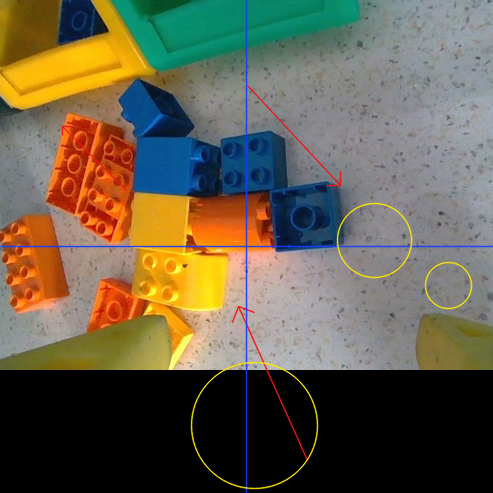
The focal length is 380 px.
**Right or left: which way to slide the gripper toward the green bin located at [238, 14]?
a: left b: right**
a

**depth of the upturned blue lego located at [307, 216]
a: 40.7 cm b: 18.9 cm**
b

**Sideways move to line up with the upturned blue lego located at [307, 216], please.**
right: 0.8 cm

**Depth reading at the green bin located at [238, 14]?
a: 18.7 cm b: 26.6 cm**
a

